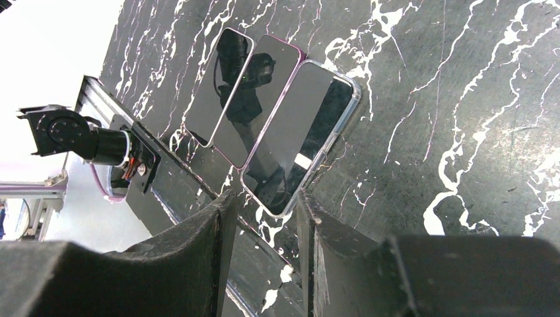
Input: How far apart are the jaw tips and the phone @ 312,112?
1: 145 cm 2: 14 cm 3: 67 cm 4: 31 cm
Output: 2: 14 cm
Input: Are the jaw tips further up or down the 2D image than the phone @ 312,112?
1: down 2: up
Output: 1: down
